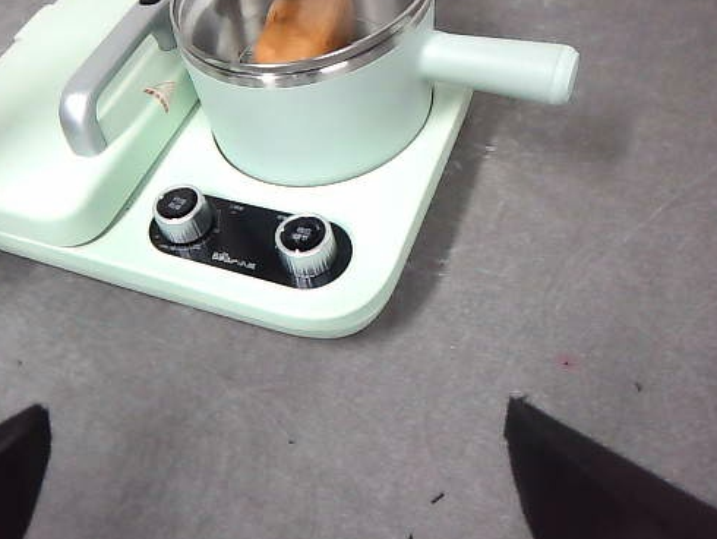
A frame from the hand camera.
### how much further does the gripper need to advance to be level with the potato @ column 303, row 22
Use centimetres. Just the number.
30.0

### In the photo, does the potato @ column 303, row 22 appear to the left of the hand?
no

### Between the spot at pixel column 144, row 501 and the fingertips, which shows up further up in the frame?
the fingertips

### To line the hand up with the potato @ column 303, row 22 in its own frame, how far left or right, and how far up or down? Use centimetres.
1.6 right; 6.5 up

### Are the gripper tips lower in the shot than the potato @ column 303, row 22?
yes

